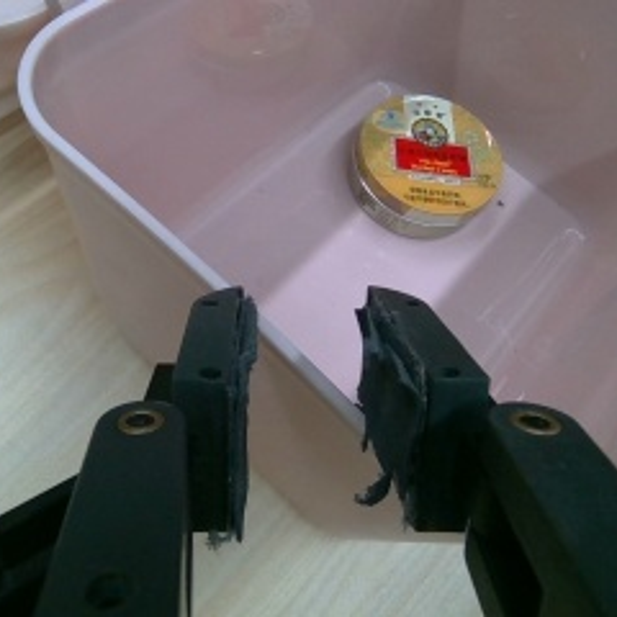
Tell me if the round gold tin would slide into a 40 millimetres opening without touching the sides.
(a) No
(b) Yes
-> (a) No
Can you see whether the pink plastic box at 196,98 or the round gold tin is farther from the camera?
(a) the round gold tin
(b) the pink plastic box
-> (a) the round gold tin
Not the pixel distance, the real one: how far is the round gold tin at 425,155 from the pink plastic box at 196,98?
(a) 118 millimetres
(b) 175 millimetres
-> (a) 118 millimetres
